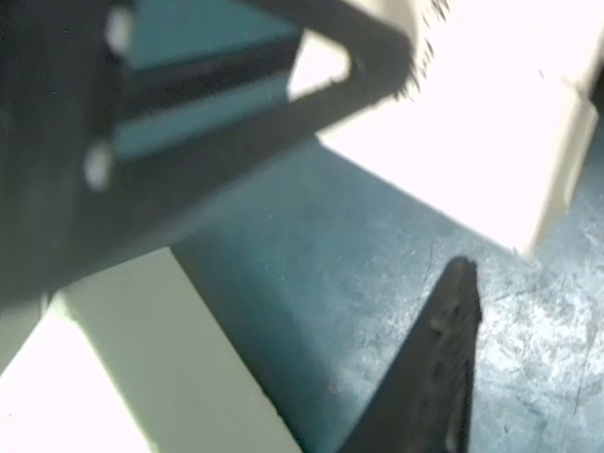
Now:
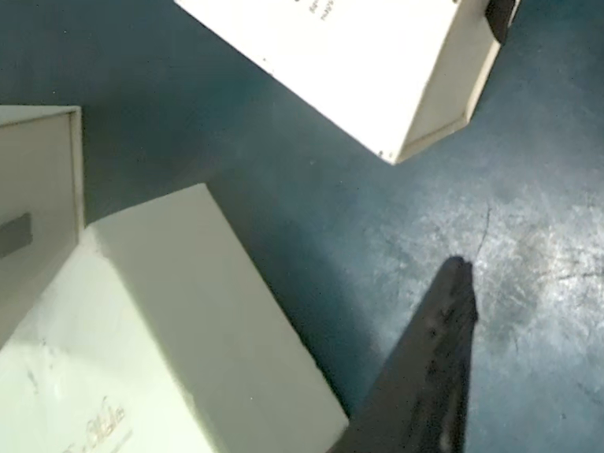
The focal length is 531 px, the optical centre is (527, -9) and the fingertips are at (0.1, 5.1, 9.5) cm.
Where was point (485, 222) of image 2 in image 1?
[430, 255]
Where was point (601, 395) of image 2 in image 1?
[537, 405]
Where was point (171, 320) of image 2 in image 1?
[138, 378]
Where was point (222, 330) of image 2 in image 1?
[187, 385]
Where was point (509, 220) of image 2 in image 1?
[450, 251]
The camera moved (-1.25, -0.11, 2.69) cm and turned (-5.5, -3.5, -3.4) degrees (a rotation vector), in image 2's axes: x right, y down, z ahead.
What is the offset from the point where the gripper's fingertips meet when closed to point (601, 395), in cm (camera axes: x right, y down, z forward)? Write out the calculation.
In image 1: (537, 405)
Lens distortion: small
Corrected for the turn = (537, 405) rotated by (5.5, 3.5, 3.4) degrees = (546, 330)
Parallax in y = 330 - 395 = -65 px
Pixels from centre = 330 - (-9) = 339 px
Depth = (focal length * move down - pixels from centre * move ahead) / parallax = (531 * (-0.11) - 339 * 2.69) / (-65) = (-58.41 - 911.91) / (-65) = -970.32 / (-65) = 14.9 cm
Right of the camera ≈ 2.1 cm
Down from the camera ≈ 10.6 cm
Offset = (right, down, depth) - fingertips = (2.1, 10.6, 14.9) - (0.1, 5.1, 9.5) = (2.0, 5.5, 5.4) cm
If I closed now, would that point be between the fingertips? no
